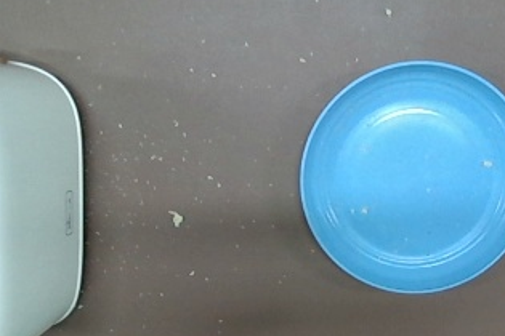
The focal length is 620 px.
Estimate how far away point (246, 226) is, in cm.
55.8
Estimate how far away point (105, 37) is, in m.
0.516
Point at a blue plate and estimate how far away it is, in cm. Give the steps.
Pixel: (419, 157)
Opposite edges: (417, 61), (417, 292)
Apparent size = 292 - 61 = 231 px
Real size ≈ 19.8 cm
Depth = focal length × real size / apparent size = 620 × 19.8 / 231 = 53.1 cm
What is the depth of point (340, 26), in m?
0.517
